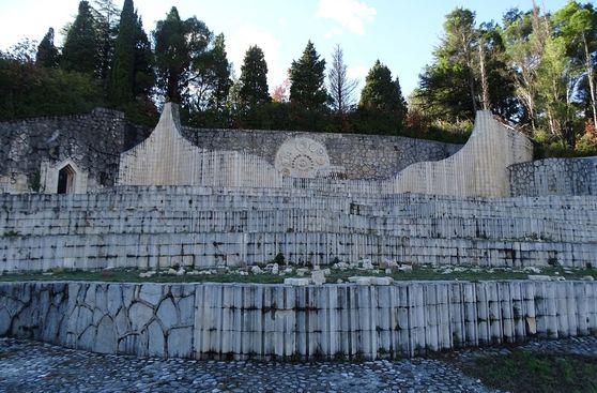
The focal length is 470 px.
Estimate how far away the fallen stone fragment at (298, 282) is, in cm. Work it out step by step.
Endpoints: (283, 281), (310, 281)
True size ≈ 27.1 cm
Size in the image = 310 − 283 = 27 px
Depth = focal length × true size ÷ size in the image = 470 × 27.1 ÷ 27 = 471.7 cm
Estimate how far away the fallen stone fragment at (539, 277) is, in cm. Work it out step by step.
Endpoints: (527, 277), (551, 278)
True size ≈ 31.6 cm
Size in the image = √((551 − 527)² + (278 − 277)²) = 24 px
Depth = focal length × true size ÷ size in the image = 470 × 31.6 ÷ 24 = 618.8 cm
